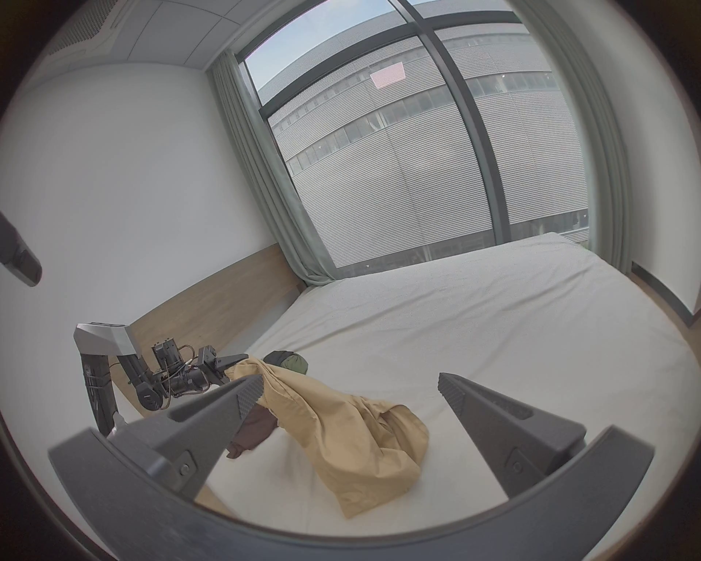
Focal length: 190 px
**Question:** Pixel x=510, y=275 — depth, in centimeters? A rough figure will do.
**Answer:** 69

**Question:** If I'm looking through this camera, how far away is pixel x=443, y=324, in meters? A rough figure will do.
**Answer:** 0.63

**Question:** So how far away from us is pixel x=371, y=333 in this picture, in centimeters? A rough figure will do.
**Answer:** 76

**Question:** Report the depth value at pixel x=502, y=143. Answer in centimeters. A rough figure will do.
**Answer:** 77

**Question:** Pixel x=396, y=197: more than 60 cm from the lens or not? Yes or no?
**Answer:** Yes

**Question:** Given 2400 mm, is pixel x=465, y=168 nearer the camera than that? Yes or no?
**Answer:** Yes

